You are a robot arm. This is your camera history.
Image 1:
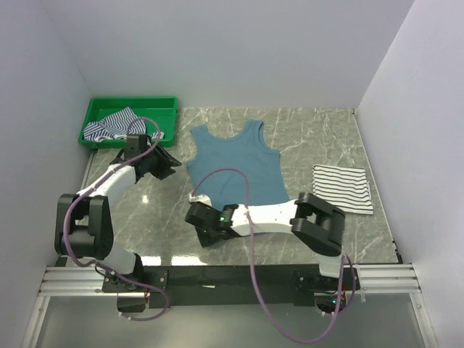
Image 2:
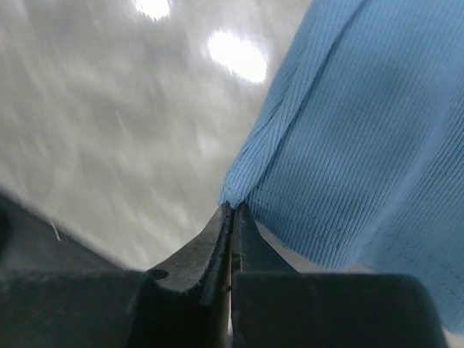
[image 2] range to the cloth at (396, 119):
11.5 cm
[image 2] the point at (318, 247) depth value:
13.9 cm
